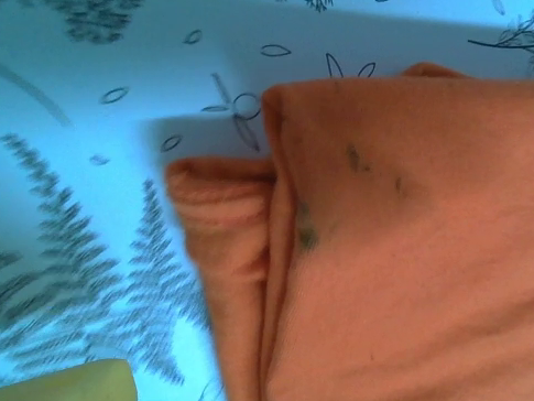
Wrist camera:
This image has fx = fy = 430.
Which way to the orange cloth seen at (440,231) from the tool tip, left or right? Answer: Pretty sure it's right.
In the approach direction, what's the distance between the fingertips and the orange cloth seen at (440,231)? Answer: Something like 35 mm.
